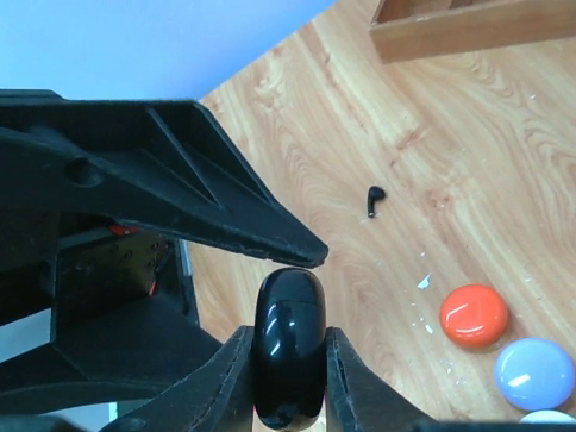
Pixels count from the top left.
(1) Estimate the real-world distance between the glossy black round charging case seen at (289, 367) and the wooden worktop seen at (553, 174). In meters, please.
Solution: Approx. 0.352 m
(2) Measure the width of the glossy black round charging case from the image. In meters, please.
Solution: Approx. 0.020 m
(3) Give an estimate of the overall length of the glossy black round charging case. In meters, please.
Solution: Approx. 0.045 m
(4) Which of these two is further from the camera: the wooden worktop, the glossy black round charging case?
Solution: The wooden worktop
